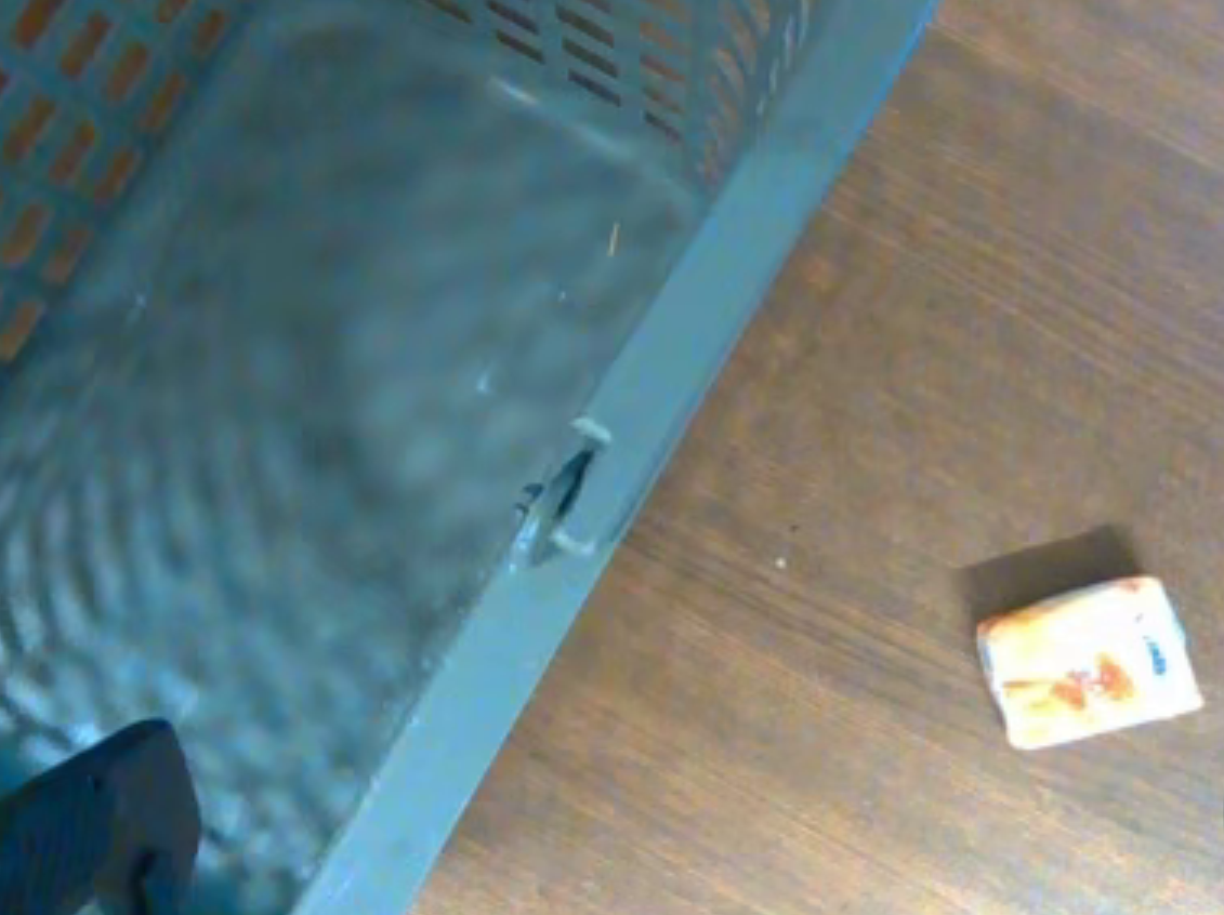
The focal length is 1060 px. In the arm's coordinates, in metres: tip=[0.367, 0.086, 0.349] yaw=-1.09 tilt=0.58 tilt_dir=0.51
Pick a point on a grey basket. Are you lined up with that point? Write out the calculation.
Grey basket: pixel (267, 144)
Spot straight below the gripper: (733, 587)
Error right in the picture ≈ -0.202 m
Error up in the picture ≈ 0.186 m
Picture right, in the arm's axes = (cos(yaw), sin(yaw)) = (cos(-1.09), sin(-1.09)) = (0.462, -0.887)
Picture up, in the arm's axes = (-sin(yaw), cos(yaw)) = (0.887, 0.462)
Move = error right × picture right + error up × picture up = -0.202 × (0.462, -0.887) + 0.186 × (0.887, 0.462) = (0.072, 0.265) m
Goal = tip + move = (0.367, 0.086) + (0.072, 0.265) = (0.439, 0.351) m
Distance to move = √(0.072² + 0.265²) = 0.275 m
Lined up (within 0.02 m)? 0.275 ≥ 0.02, so no
